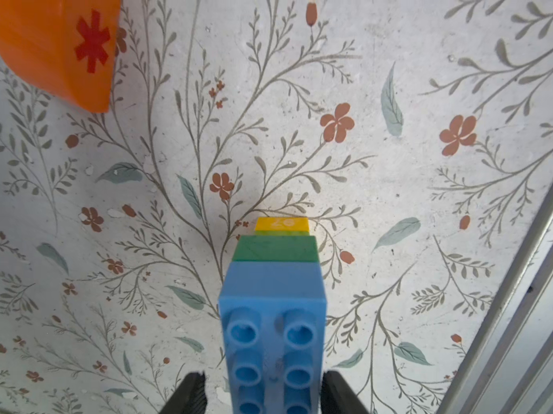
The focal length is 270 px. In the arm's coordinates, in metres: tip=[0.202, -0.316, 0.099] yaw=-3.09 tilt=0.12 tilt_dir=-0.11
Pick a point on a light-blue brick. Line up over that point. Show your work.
Light-blue brick: pixel (286, 363)
Spot straight below the gripper: (270, 385)
Offset right in the image ≈ 0.005 m
Offset up in the image ≈ 0.016 m
Image right, in the arm's axes = (cos(yaw), sin(yaw)) = (cos(-3.09), sin(-3.09)) = (-0.999, -0.052)
Image up, in the arm's axes = (-sin(yaw), cos(yaw)) = (0.052, -0.999)
Move = offset right × image right + offset up × image up = 0.005 × (-0.999, -0.052) + 0.016 × (0.052, -0.999) = (-0.004, -0.016) m
New position = tip + move = (0.202, -0.316) + (-0.004, -0.016) = (0.198, -0.332) m
Length of the move = √((-0.004)² + (-0.016)²) = 0.016 m
Lined up already (within 0.02 m)? 0.016 < 0.02, so yes
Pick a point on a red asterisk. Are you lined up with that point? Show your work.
Red asterisk: pixel (96, 37)
Spot straight below the gripper: (270, 385)
Offset right in the image ≈ -0.087 m
Offset up in the image ≈ 0.111 m
Image right, in the arm's axes = (cos(yaw), sin(yaw)) = (cos(-3.09), sin(-3.09)) = (-0.999, -0.052)
Image up, in the arm's axes = (-sin(yaw), cos(yaw)) = (0.052, -0.999)
Move = offset right × image right + offset up × image up = -0.087 × (-0.999, -0.052) + 0.111 × (0.052, -0.999) = (0.093, -0.106) m
New position = tip + move = (0.202, -0.316) + (0.093, -0.106) = (0.295, -0.422) m
Length of the move = √(0.093² + (-0.106)²) = 0.141 m
Lined up (within 0.02 m)? 0.141 ≥ 0.02, so no
